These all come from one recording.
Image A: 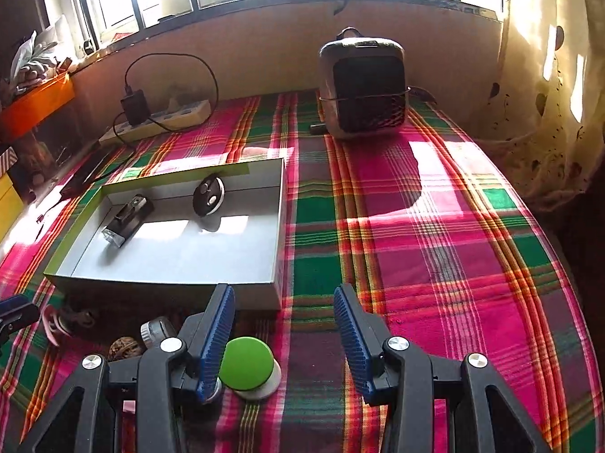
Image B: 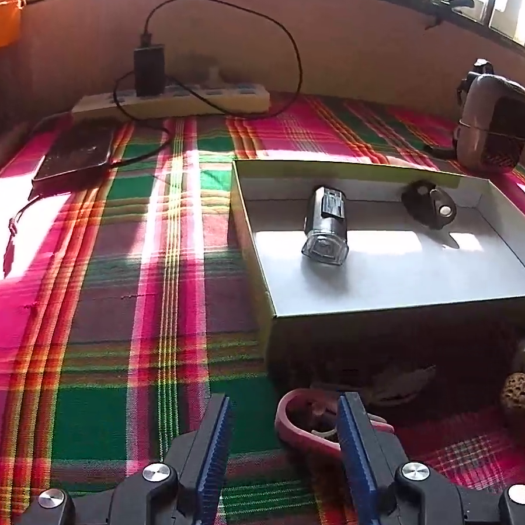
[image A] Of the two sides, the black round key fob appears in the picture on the left.
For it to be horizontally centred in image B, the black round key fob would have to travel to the left.
